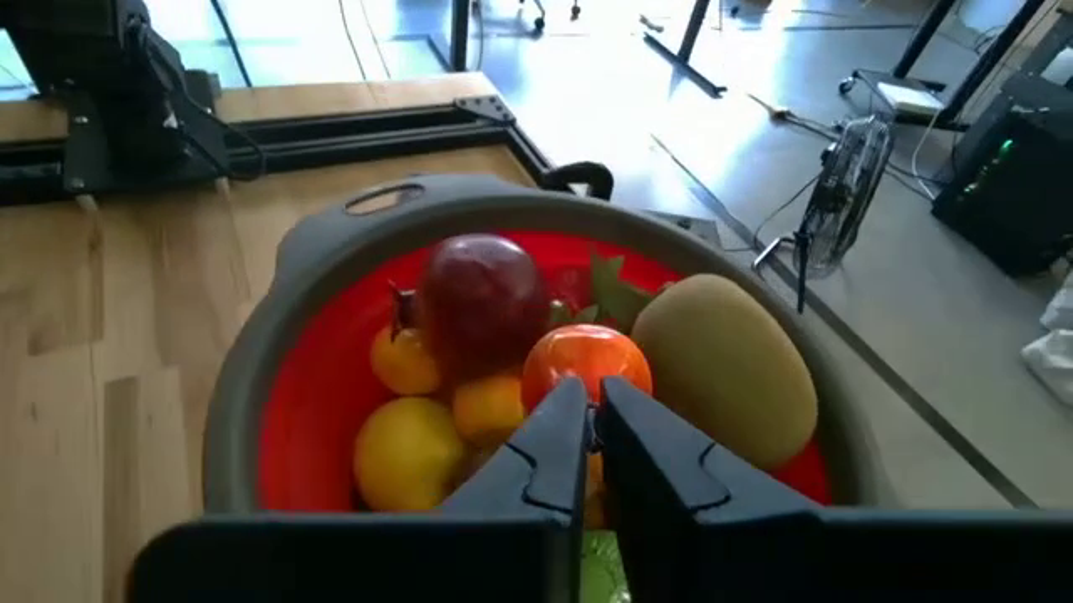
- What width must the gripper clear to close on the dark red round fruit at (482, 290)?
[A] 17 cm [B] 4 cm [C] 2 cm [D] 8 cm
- B
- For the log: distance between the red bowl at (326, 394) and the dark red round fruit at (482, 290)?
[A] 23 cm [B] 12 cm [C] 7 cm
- C
